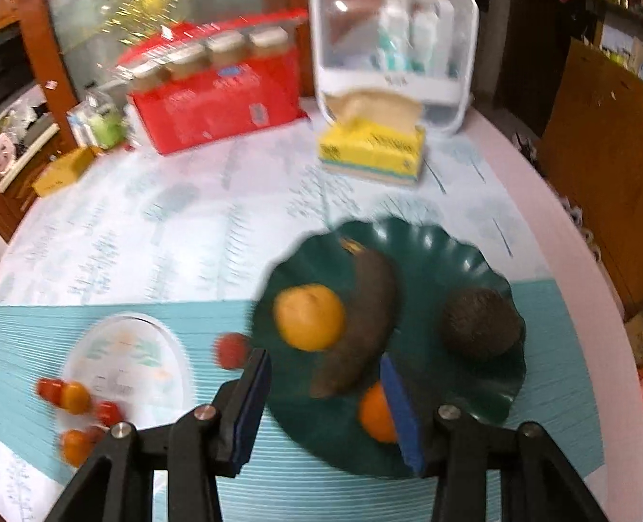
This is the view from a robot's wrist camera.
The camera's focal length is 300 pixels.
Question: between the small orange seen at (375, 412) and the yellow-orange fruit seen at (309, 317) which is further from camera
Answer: Looks like the yellow-orange fruit.

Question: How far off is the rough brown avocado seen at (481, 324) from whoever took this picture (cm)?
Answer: The camera is 18.9 centimetres from the rough brown avocado seen at (481, 324).

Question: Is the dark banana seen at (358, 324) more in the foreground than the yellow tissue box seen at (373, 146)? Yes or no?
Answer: yes

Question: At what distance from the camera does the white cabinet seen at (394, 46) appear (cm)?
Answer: The camera is 36.1 centimetres from the white cabinet seen at (394, 46).

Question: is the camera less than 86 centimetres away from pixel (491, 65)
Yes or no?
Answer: no

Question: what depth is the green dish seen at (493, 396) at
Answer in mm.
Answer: It's 184 millimetres away.

